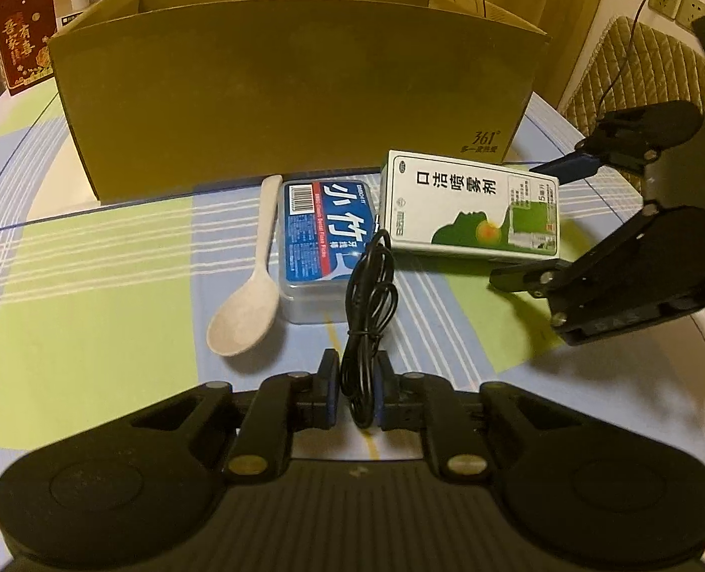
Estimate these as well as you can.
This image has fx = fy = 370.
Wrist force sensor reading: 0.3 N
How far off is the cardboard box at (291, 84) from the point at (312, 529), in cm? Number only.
21.8
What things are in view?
In view are a brown cardboard box, a pale spoon, a blue-labelled clear case, a white and green box, a bundled black cable, a tablecloth, a red decorated item, part of a quilted chair and black gripper parts.
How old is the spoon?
Can't tell from the photo.
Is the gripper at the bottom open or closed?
It is closed on something held between its fingers.
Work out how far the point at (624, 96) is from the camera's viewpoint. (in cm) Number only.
59.8
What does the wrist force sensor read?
The wrist force sensor reads 0.3 N.
